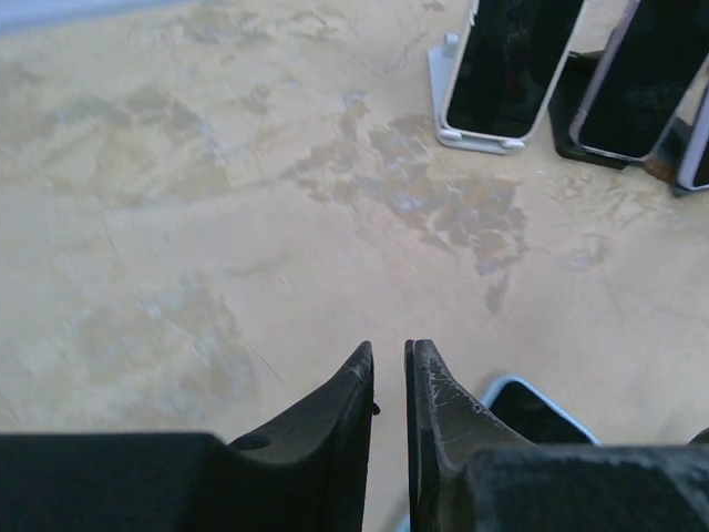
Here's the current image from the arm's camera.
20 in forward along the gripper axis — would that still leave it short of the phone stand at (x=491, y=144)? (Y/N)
N
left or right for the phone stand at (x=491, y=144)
right
